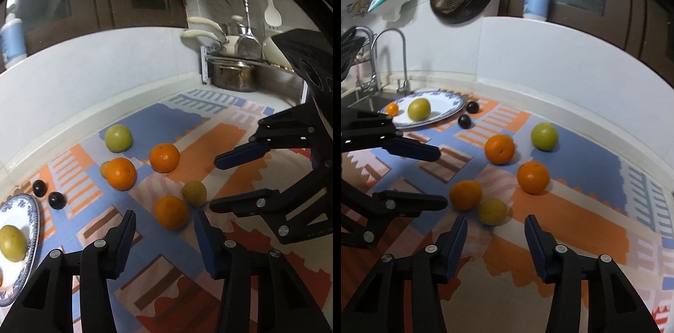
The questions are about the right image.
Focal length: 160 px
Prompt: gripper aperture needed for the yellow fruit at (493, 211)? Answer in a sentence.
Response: The yellow fruit at (493, 211) has a width of 0.031m.

